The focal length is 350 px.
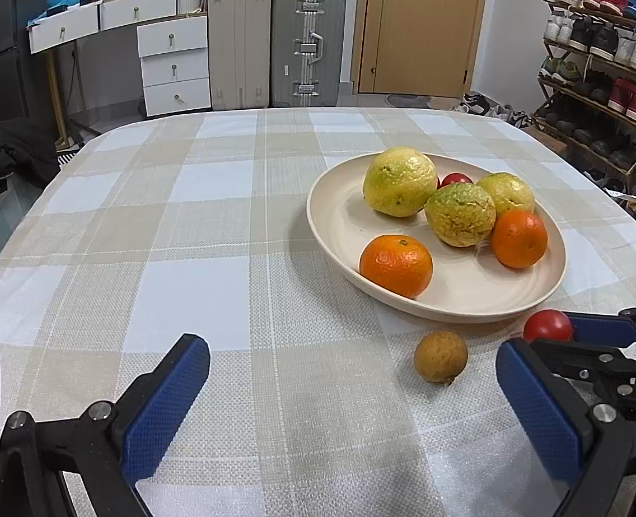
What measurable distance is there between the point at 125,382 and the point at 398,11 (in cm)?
325.9

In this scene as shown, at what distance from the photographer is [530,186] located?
1.243 ft

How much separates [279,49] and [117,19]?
100.0cm

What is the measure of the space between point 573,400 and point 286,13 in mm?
2052

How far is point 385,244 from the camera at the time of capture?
0.22 metres

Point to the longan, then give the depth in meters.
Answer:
[440, 355], 0.175 meters

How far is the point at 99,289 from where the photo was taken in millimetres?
238

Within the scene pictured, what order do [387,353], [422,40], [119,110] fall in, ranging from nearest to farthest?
[387,353]
[119,110]
[422,40]

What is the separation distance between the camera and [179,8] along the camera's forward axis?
1.41 m

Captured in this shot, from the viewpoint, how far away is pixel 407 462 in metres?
0.16

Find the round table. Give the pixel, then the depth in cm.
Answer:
[136, 234], 29.3 cm

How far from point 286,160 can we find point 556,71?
232.1cm

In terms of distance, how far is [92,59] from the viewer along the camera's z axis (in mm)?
1852

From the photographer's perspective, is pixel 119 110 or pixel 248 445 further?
pixel 119 110

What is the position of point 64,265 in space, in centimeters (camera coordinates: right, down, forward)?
(-23.7, 1.0, 25.5)

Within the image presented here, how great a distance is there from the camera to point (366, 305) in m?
0.24

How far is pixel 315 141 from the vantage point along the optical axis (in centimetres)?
45.0

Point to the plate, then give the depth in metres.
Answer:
(338, 223), 0.302 metres

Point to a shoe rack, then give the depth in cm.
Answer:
(607, 71), 130.4 cm

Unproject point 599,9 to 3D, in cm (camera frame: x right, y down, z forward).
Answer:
(151.9, -137.0, 101.5)

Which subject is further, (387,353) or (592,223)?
(592,223)
